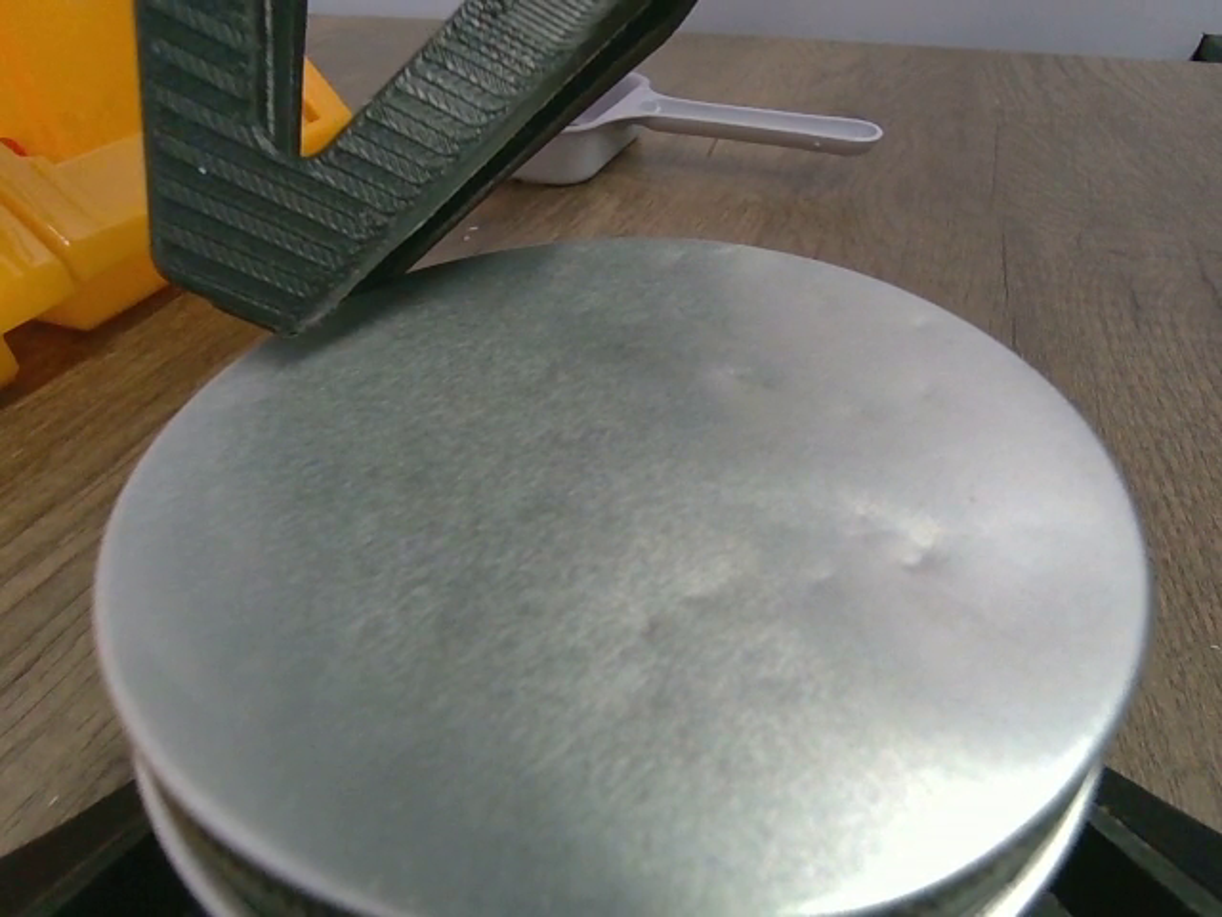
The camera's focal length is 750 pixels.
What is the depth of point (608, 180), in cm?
29.7
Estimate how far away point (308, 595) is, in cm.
5.5
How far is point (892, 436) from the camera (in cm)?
6.6
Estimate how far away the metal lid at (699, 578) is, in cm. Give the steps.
Actual size ≈ 7.9 cm
Edge pixels: (100, 578), (1146, 578)
Apparent size = 1146 - 100 = 1046 px
Depth = focal length × actual size / apparent size = 750 × 7.9 / 1046 = 5.7 cm
